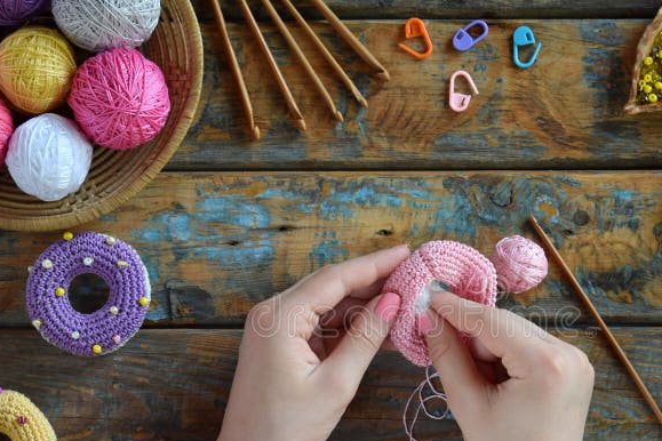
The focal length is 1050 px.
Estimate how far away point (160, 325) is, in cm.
60.2
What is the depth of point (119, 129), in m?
0.561
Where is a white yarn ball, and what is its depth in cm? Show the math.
Position in the image: (49, 157)
Opposite edges: (41, 114), (56, 200)
Size in the image = sqrt((56 - 41)^2 + (200 - 114)^2) = 87 px
Real size ≈ 4.6 cm
Depth = focal length * real size / size in the image = 1050 * 4.6 / 87 = 55.5 cm
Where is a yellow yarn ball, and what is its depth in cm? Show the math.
Position in the image: (34, 69)
Opposite edges: (32, 26), (37, 113)
Size in the image = sqrt((37 - 32)^2 + (113 - 26)^2) = 87 px
Real size ≈ 4.6 cm
Depth = focal length * real size / size in the image = 1050 * 4.6 / 87 = 55.5 cm
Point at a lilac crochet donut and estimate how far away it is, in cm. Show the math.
Position in the image: (102, 320)
Opposite edges: (37, 329), (140, 258)
Size in the image = sqrt((140 - 37)^2 + (329 - 258)^2) = 125 px
Real size ≈ 7.0 cm
Depth = focal length * real size / size in the image = 1050 * 7.0 / 125 = 58.8 cm
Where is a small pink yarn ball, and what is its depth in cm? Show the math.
Position in the image: (120, 98)
Opposite edges: (90, 58), (150, 138)
Size in the image = sqrt((150 - 90)^2 + (138 - 58)^2) = 100 px
Real size ≈ 5.3 cm
Depth = focal length * real size / size in the image = 1050 * 5.3 / 100 = 55.6 cm
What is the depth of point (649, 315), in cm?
60.2
